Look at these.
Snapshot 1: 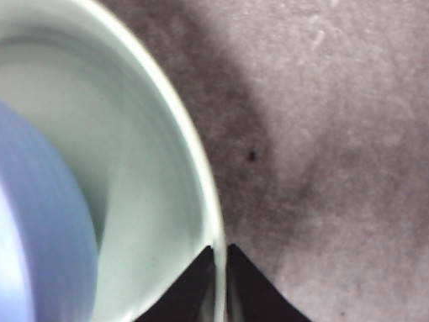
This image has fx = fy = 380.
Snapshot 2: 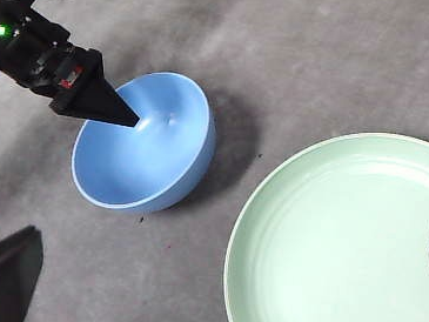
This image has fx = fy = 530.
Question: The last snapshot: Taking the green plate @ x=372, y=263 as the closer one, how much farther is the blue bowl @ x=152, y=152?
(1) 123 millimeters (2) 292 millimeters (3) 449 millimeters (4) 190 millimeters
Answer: 1

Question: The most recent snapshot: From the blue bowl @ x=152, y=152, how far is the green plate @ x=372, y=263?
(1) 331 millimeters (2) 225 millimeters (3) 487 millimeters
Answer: 2

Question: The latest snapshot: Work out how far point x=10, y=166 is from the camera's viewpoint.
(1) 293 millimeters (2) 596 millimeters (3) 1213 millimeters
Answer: 2

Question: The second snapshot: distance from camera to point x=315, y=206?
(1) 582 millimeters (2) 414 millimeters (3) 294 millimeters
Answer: 2

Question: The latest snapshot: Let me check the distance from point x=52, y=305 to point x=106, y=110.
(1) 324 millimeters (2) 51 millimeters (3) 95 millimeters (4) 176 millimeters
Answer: 4

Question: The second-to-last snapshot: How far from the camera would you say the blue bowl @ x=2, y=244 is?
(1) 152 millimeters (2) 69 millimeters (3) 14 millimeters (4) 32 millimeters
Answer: 1

